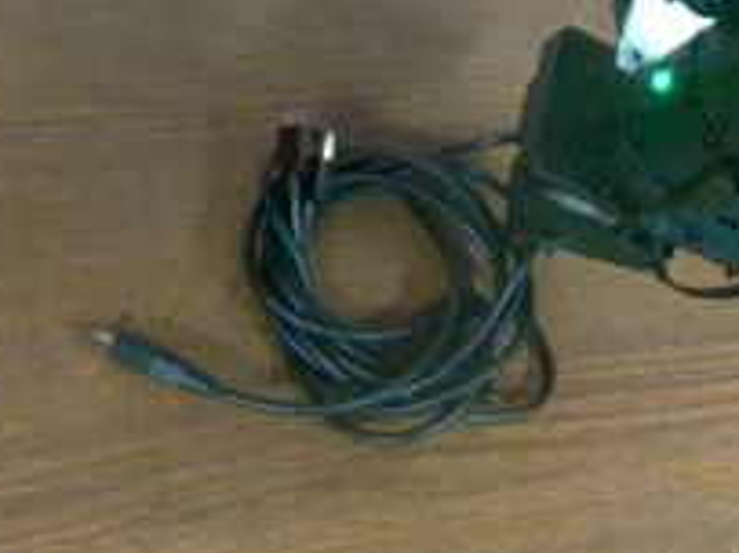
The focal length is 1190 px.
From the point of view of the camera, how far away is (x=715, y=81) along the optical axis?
0.369 meters

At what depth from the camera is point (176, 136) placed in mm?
540

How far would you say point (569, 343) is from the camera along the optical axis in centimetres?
53.6

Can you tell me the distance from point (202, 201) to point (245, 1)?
116 millimetres

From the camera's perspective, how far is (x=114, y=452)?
0.474 m

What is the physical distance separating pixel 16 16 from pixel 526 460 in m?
0.308

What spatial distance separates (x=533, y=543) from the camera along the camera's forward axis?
49.3 centimetres

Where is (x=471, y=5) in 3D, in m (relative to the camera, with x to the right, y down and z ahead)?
(0.054, -0.142, 0.609)

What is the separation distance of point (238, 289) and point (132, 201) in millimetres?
61

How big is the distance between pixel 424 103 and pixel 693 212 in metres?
0.187

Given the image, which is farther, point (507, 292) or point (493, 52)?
point (493, 52)

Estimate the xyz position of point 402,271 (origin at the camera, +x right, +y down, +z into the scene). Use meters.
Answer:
(0.015, -0.003, 0.534)

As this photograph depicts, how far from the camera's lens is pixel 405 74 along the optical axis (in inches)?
22.87

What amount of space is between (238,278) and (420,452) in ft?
0.354

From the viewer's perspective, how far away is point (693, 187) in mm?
402

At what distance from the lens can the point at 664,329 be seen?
1.802 feet

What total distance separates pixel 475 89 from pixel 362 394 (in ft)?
0.589

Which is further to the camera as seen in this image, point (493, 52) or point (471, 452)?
point (493, 52)

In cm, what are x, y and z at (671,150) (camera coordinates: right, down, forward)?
(10.3, -4.3, 39.9)

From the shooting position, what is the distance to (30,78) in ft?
1.761
